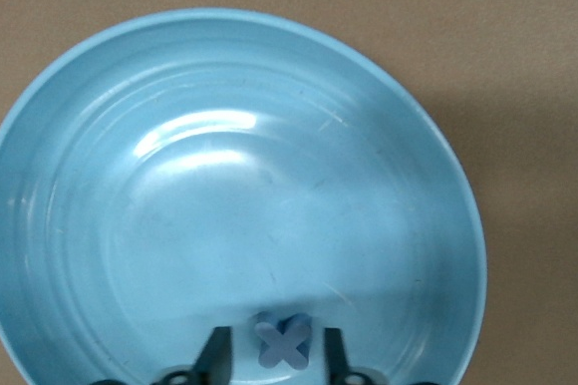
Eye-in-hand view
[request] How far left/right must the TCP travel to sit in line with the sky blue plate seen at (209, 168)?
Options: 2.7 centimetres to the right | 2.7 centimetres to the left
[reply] 2.7 centimetres to the left
